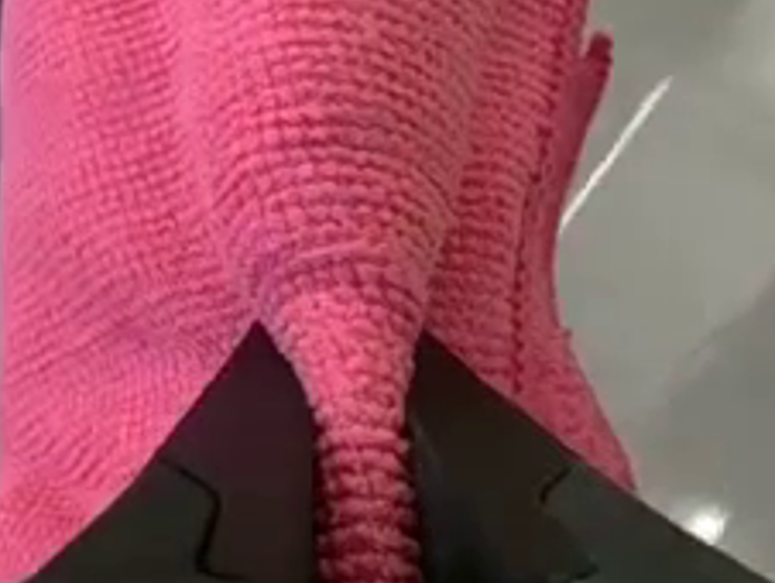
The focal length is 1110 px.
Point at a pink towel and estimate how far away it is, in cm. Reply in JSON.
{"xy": [303, 77], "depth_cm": 9.6}
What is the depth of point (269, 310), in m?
0.09
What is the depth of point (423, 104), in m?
0.10
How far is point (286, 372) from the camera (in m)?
0.09
